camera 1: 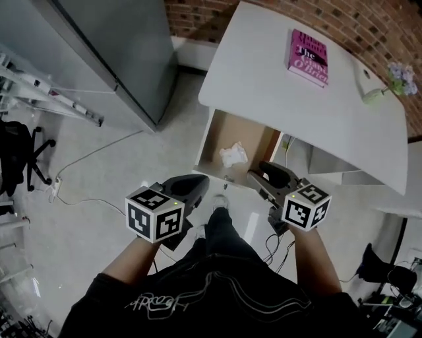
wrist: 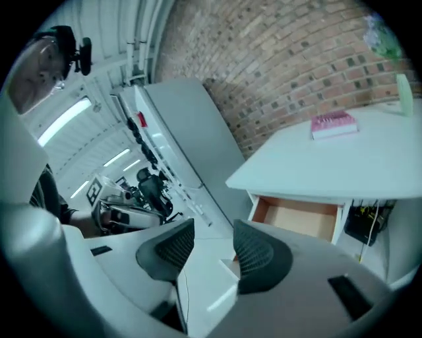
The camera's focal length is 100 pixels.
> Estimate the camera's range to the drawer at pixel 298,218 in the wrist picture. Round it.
Around 30 cm
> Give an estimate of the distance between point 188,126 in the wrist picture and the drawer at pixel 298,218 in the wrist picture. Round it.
Around 85 cm
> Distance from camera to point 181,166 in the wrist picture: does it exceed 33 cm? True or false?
True
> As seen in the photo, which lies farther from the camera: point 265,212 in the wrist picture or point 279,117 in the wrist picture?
Point 279,117 in the wrist picture
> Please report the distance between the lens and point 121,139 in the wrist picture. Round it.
Around 287 cm
